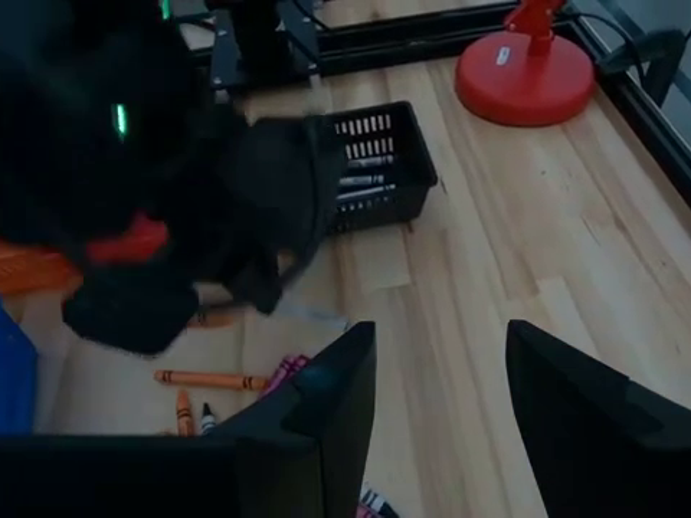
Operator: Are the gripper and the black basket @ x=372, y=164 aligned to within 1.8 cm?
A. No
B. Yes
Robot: A. No
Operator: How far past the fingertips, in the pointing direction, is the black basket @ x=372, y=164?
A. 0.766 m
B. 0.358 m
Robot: B. 0.358 m
